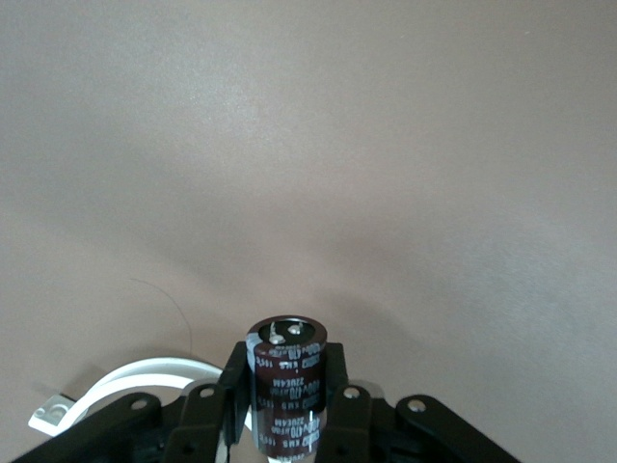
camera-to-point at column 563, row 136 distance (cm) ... 22
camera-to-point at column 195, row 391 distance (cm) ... 12
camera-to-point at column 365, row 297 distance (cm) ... 24
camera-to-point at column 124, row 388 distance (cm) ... 24
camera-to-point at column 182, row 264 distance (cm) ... 24
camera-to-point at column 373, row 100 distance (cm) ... 22
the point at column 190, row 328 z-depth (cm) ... 25
